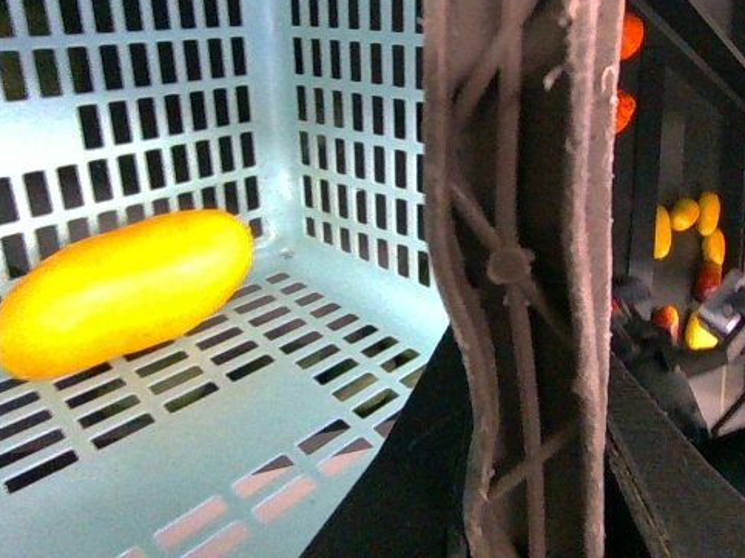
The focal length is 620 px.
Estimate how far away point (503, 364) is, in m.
0.069
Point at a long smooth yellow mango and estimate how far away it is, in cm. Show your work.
Position in the image: (124, 289)
Opposite edges: (100, 234), (138, 350)
Apparent span = √((138 - 100)² + (350 - 234)²) = 122 px
Actual span ≈ 5.6 cm
Depth = focal length × actual span / apparent span = 620 × 5.6 / 122 = 28.5 cm
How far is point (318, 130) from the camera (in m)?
0.349
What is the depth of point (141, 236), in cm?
28.6
